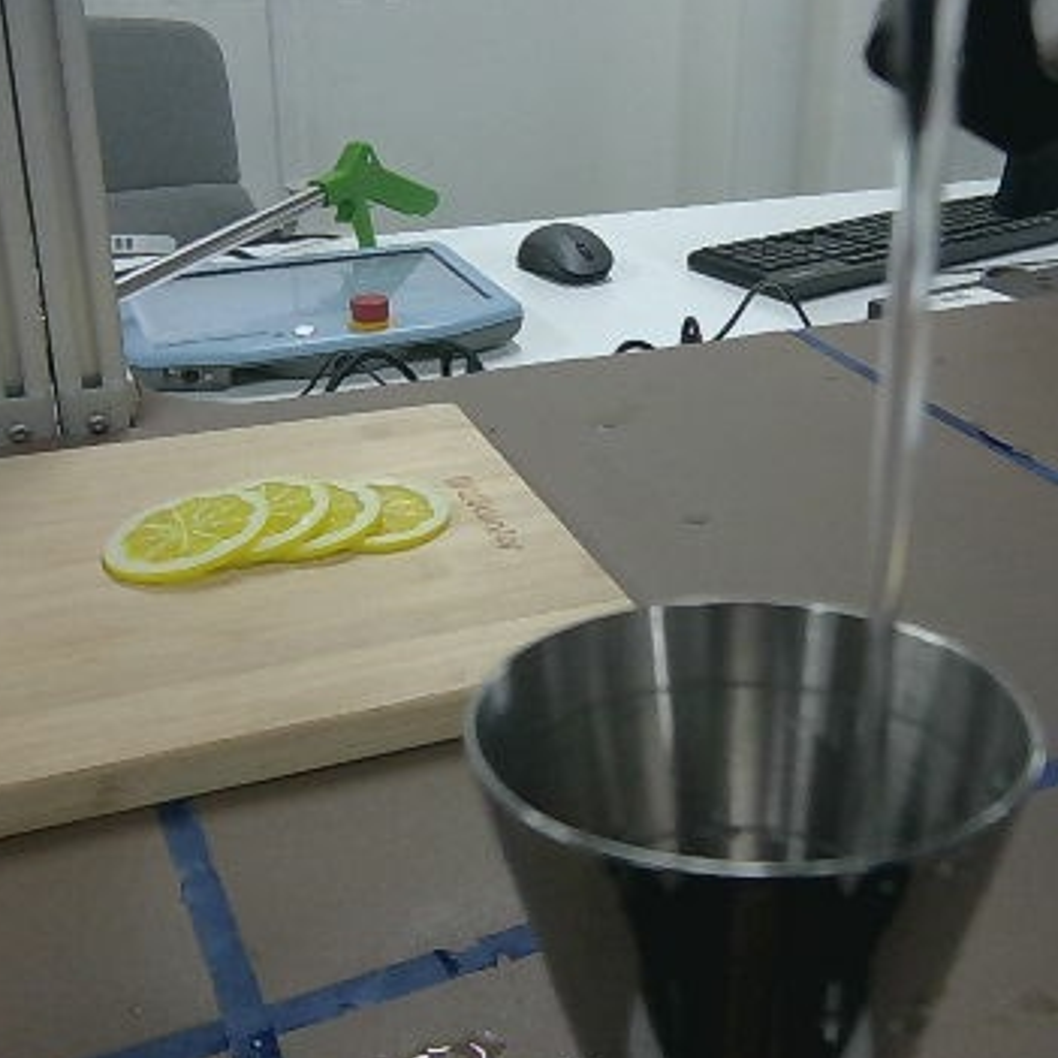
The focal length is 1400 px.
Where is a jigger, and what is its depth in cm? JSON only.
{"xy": [743, 818], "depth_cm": 19.9}
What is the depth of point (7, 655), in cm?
43.8
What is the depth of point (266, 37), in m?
2.48
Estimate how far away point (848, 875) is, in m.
0.14
